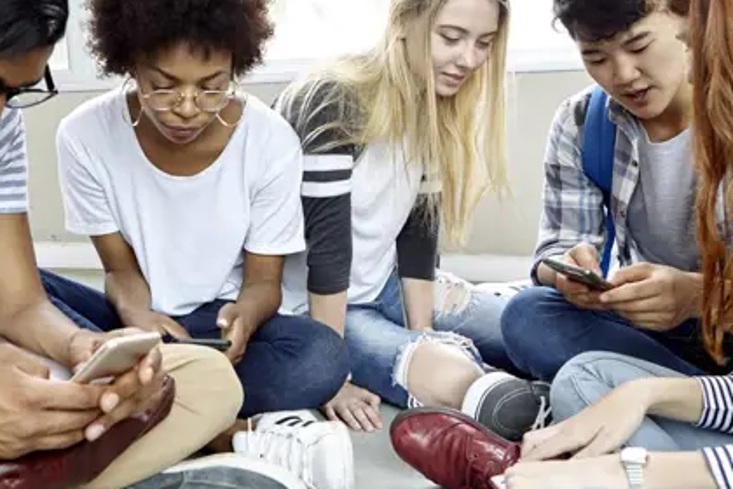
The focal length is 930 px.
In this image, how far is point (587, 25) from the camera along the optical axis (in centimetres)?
149

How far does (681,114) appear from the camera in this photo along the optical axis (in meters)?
1.62

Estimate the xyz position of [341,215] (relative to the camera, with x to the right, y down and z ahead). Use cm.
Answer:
(-5, -5, 175)

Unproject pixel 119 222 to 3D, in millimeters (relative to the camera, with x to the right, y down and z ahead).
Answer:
(-435, -38, 1624)

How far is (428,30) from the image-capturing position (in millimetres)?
1808

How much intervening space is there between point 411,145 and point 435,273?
31 cm

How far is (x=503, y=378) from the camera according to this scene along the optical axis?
5.28ft

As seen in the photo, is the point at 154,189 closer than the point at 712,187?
No

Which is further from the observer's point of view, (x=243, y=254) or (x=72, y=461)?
(x=243, y=254)

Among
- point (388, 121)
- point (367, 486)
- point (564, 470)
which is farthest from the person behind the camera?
point (388, 121)

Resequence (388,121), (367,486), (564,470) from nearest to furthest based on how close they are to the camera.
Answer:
(564,470)
(367,486)
(388,121)

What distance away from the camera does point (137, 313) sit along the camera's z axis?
158 centimetres

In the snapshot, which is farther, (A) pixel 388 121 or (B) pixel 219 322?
(A) pixel 388 121

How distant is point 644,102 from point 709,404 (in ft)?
1.96

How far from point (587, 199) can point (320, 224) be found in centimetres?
49

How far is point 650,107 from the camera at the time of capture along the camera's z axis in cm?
155

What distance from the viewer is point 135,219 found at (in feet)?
5.29

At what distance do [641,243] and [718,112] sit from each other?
80 cm

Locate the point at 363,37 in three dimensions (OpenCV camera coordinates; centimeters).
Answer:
(-1, -68, 307)

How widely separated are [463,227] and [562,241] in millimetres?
259

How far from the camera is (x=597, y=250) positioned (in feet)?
5.74

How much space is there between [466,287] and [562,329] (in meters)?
0.55

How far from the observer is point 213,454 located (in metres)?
1.36
